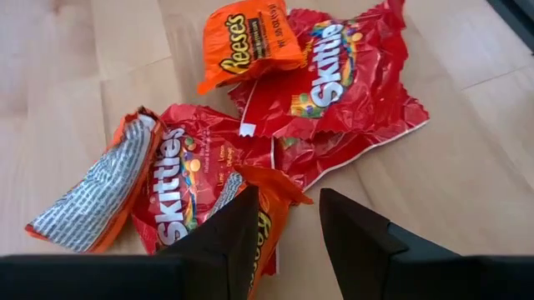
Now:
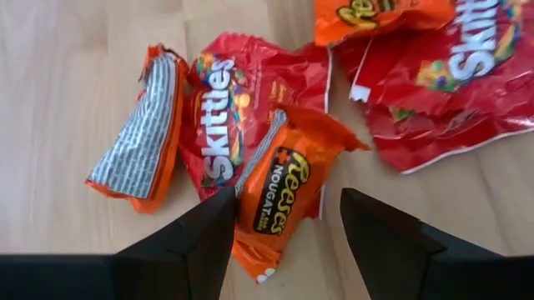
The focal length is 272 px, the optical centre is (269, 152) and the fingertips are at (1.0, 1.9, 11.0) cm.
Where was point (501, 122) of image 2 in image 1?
[368, 136]
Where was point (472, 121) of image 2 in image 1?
[345, 139]
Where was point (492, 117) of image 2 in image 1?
[361, 133]
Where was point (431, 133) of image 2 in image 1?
[315, 154]
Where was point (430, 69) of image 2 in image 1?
[299, 101]
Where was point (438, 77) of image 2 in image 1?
[306, 107]
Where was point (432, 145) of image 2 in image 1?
[317, 164]
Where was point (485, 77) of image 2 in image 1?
[338, 102]
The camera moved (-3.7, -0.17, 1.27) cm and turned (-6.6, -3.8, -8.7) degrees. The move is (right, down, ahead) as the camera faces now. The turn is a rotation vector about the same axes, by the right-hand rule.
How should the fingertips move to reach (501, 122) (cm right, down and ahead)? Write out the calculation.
Match in image 1: (368, 136)
Lens distortion: small
With the camera's turn undone = (368, 136) rotated by (6.6, 3.8, 8.7) degrees = (394, 121)
Shift in x = 394 − 501 = -107 px
Pixels from centre = 394 − 269 = 125 px
Depth = (focal length × move right − pixels from centre × move ahead) / shift = (272 × (-3.7) − 125 × 1.27) / (-107) = (-1006.4 − 158.75) / (-107) = -1165.15 / (-107) = 10.9 cm
Right of the camera ≈ 9.5 cm
Down from the camera ≈ -1.2 cm
From the fingertips = (right, down, depth) − fingertips = (9.5, -1.2, 10.9) − (1.0, 1.9, 11.0) = (8.5, -3.1, -0.1) cm
If I closed now, would that point be between the fingertips? no
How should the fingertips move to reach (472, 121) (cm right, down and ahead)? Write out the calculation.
Match in image 1: (345, 139)
Lens distortion: small
With the camera's turn undone = (345, 139) rotated by (6.6, 3.8, 8.7) degrees = (369, 120)
Shift in x = 369 − 472 = -103 px
Pixels from centre = 369 − 269 = 100 px
Depth = (focal length × move right − pixels from centre × move ahead) / shift = (272 × (-3.7) − 100 × 1.27) / (-103) = (-1006.4 − 127) / (-103) = -1133.4 / (-103) = 11.0 cm
Right of the camera = (x − centre x) × depth / focal length = (472 − 269) × 11.0 / 272 = 8.2 cm
Down from the camera = (y − centre y) × depth / focal length = (121 − 152) × 11.0 / 272 = -1.3 cm
From the fingertips = (right, down, depth) − fingertips = (8.2, -1.3, 11.0) − (1.0, 1.9, 11.0) = (7.2, -3.2, 0.0) cm
If I closed now, would that point be between the fingertips? no
